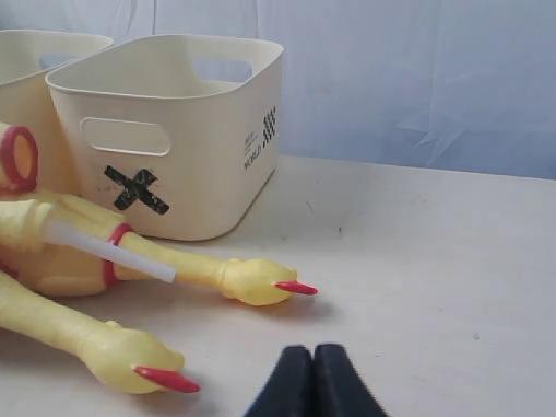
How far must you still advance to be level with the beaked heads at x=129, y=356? 0.175 metres
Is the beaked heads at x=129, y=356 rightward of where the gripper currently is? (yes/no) no
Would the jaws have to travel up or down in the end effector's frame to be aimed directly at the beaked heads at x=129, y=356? down
